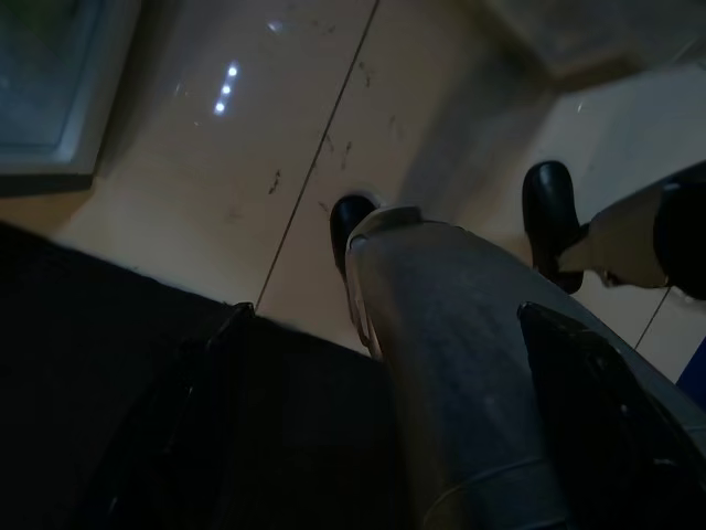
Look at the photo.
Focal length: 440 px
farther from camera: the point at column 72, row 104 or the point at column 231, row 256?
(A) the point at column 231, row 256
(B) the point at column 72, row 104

A

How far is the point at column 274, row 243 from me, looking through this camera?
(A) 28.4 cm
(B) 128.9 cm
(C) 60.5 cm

C

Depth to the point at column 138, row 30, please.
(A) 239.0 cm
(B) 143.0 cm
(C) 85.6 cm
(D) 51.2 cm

D

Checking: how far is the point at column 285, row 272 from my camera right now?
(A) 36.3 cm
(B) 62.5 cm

B

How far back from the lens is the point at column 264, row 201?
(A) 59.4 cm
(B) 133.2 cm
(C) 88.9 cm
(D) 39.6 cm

A

